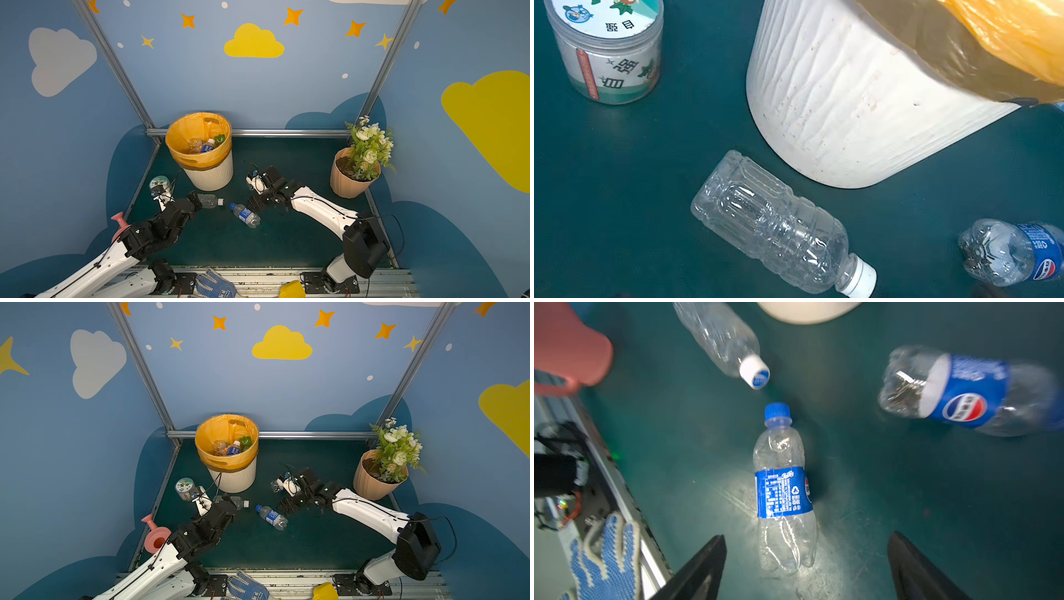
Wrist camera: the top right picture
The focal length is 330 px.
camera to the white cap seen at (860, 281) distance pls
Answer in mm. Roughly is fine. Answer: The depth is 268 millimetres.
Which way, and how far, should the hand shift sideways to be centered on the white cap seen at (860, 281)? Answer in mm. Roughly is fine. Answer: That's 52 millimetres to the right.
